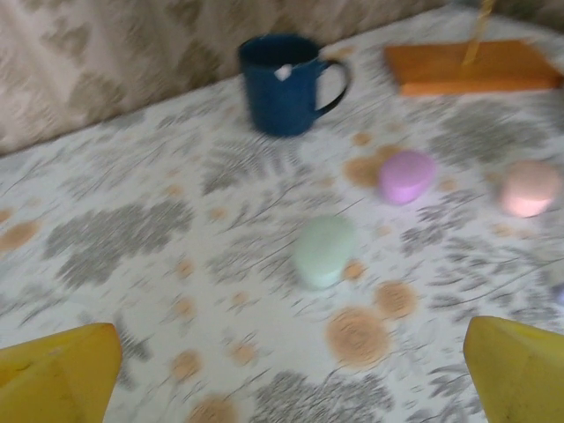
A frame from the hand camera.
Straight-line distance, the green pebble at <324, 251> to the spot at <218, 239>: 98 mm.
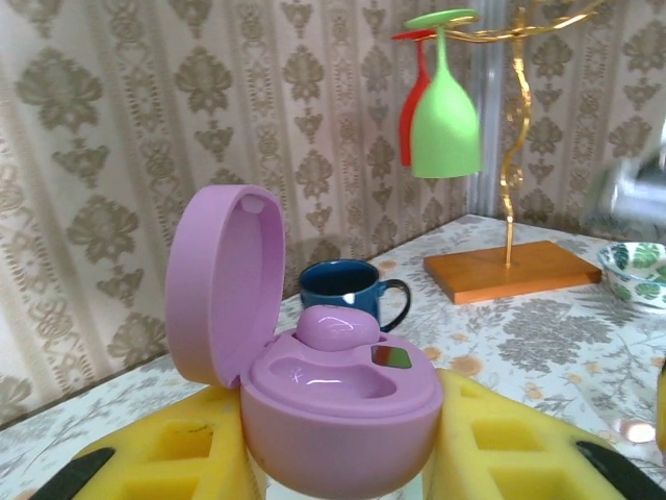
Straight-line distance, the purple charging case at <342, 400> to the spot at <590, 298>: 554 mm.
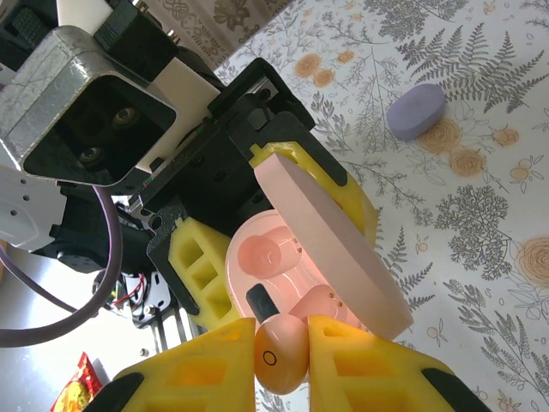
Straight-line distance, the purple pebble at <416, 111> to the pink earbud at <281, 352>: 310 mm.
